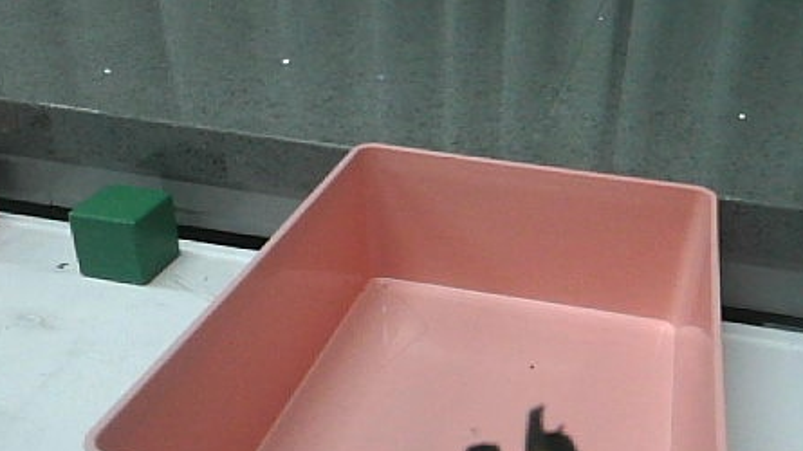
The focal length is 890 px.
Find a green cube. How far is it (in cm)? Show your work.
Pixel: (123, 228)
Endpoints: (123, 186), (123, 282)
Size in pixels = 282 - 186 = 96 px
True size ≈ 6.7 cm
Distance = focal length × true size / size in pixels = 890 × 6.7 / 96 = 62.1 cm
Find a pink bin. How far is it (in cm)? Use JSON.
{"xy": [444, 294], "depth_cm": 61.3}
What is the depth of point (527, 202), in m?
0.58
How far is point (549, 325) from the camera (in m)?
0.59
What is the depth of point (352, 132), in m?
0.63
